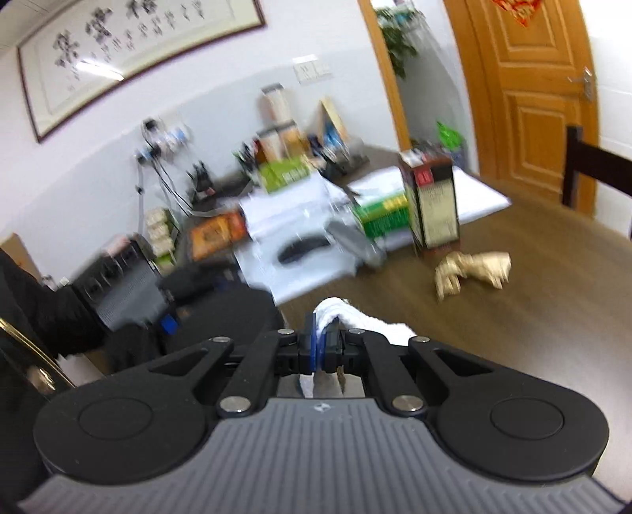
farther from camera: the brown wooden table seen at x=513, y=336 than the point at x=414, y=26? nope
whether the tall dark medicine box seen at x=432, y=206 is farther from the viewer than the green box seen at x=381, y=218 nope
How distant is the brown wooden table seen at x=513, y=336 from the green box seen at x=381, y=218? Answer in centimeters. about 30.9 cm
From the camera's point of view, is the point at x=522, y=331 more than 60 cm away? nope
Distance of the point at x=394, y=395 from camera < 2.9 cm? nope
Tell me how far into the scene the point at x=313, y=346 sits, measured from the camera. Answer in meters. about 0.105 m
